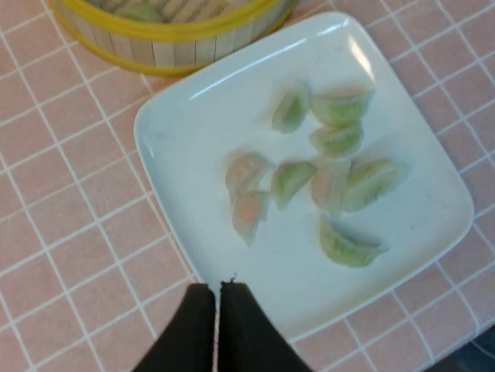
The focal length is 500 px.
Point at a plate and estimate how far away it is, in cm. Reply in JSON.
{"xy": [203, 122], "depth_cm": 43.9}
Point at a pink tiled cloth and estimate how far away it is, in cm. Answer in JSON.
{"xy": [22, 271], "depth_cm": 41.5}
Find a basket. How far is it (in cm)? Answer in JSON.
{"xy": [211, 28], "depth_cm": 39.4}
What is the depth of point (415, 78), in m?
0.463
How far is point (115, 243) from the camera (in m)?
0.423
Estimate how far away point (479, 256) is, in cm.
42.9
